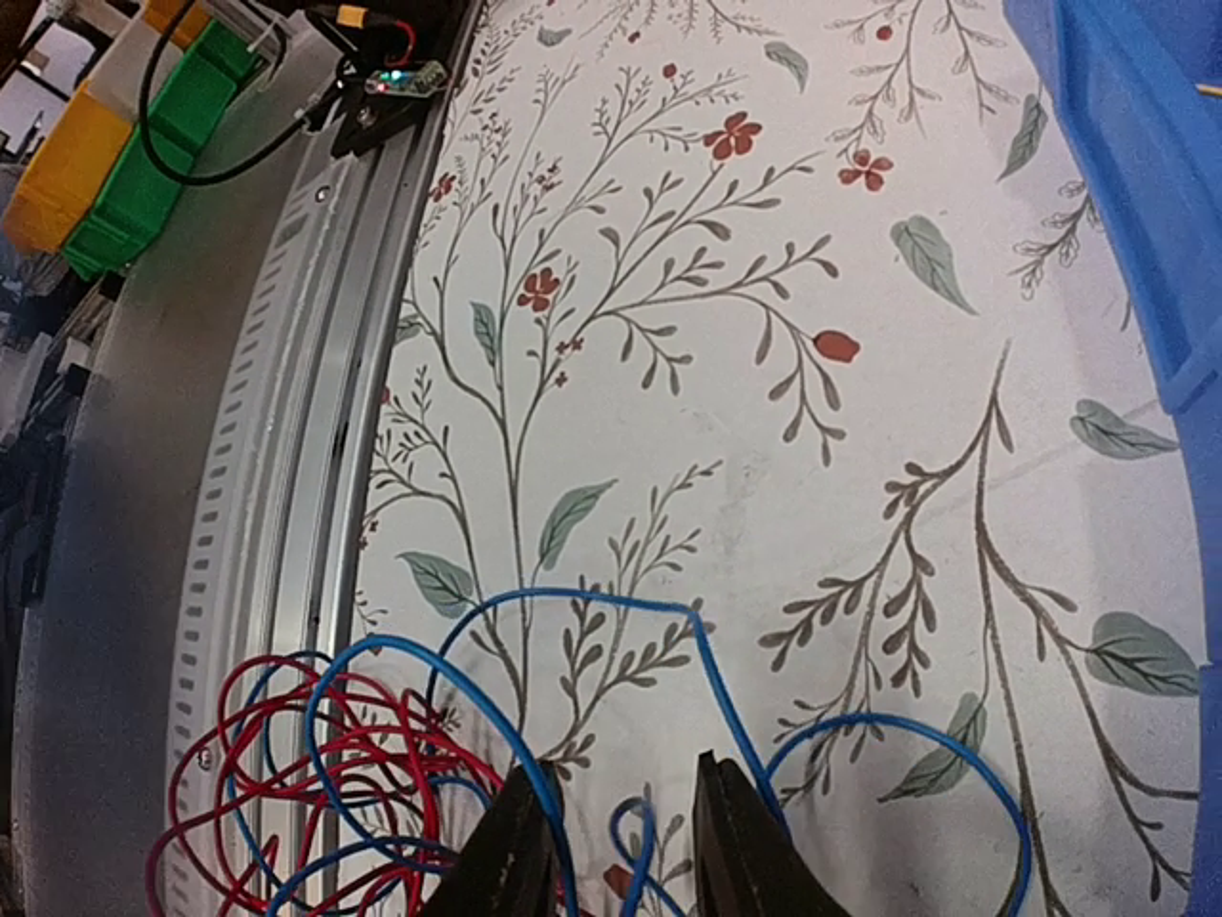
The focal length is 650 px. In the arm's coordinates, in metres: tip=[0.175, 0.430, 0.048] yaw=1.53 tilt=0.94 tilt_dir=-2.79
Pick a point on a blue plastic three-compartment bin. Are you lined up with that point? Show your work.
Blue plastic three-compartment bin: pixel (1121, 65)
Where the gripper would land, going straight down: (711, 765)
Gap right in the picture: about 0.106 m
Gap up in the picture: about 0.095 m
Picture right, in the arm's axes = (cos(yaw), sin(yaw)) = (cos(1.53), sin(1.53)) = (0.041, 0.999)
Picture up, in the arm's axes = (-sin(yaw), cos(yaw)) = (-0.999, 0.041)
Move = gap right * picture right + gap up * picture up = 0.106 * (0.041, 0.999) + 0.095 * (-0.999, 0.041) = (-0.091, 0.110) m
Goal = tip + move = (0.175, 0.430) + (-0.091, 0.110) = (0.084, 0.540) m
Distance to move = sqrt((-0.091)^2 + 0.110^2) = 0.143 m
Lined up (within 0.02 m)? 0.143 >= 0.02, so no
